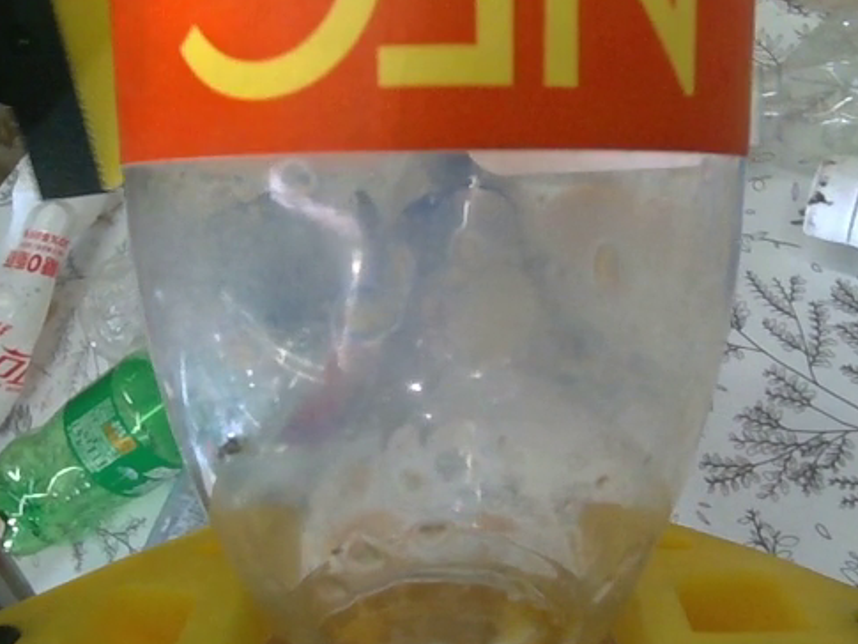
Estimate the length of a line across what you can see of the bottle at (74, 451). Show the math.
True size ≈ 5.3 cm
Edge pixels: (52, 418), (113, 509)
Size in pixels = sqrt((113 - 52)^2 + (509 - 418)^2) = 110 px
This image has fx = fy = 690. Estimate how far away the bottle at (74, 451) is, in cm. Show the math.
Depth = focal length * true size / size in pixels = 690 * 5.3 / 110 = 33.2 cm
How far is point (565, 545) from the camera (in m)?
0.066
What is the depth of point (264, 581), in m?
0.068
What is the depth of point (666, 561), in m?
0.074
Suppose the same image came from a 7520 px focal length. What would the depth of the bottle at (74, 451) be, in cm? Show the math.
Depth = focal length * true size / size in pixels = 7520 * 5.3 / 110 = 362.3 cm
